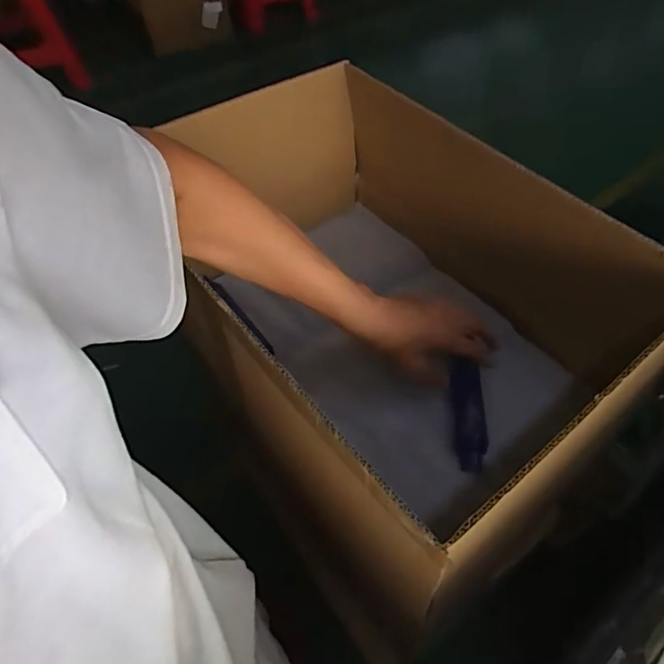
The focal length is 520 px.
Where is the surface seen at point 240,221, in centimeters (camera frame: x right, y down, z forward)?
(-7.4, -9.6, 46.5)

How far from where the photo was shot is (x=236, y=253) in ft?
1.577

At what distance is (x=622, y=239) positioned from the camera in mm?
468

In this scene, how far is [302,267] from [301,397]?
0.156 meters

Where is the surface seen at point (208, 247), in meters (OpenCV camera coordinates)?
(-0.102, -0.074, 0.472)

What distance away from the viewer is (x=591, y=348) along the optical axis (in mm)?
650

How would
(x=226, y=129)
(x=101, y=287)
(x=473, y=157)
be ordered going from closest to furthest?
(x=101, y=287), (x=473, y=157), (x=226, y=129)

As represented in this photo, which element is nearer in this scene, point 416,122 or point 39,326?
point 39,326

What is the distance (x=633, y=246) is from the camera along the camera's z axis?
1.515ft

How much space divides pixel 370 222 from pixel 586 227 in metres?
0.376

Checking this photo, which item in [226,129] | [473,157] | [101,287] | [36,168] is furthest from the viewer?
[226,129]

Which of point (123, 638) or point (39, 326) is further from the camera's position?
point (123, 638)

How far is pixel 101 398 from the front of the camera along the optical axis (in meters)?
0.272

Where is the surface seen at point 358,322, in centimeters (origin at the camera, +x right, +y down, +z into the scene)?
(3.1, -1.1, 52.9)

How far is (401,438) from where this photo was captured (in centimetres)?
62.0

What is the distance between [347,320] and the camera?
0.529 m

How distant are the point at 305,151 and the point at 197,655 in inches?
22.47

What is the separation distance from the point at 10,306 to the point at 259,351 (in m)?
0.209

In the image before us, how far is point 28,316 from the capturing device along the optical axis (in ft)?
0.729

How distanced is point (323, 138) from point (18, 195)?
539mm

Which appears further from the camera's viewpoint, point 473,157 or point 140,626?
point 473,157

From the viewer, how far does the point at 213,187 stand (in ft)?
1.450
